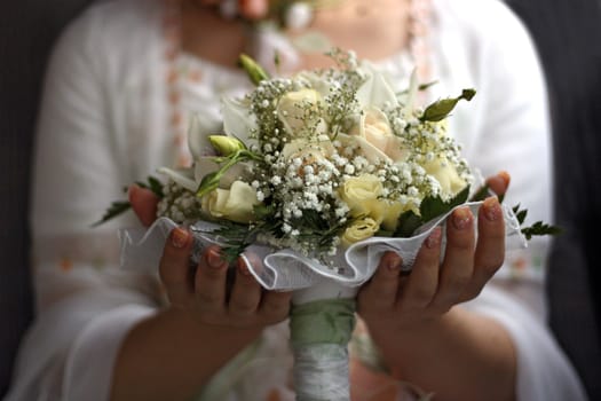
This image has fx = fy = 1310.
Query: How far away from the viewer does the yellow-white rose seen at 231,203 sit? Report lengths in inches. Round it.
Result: 34 inches.
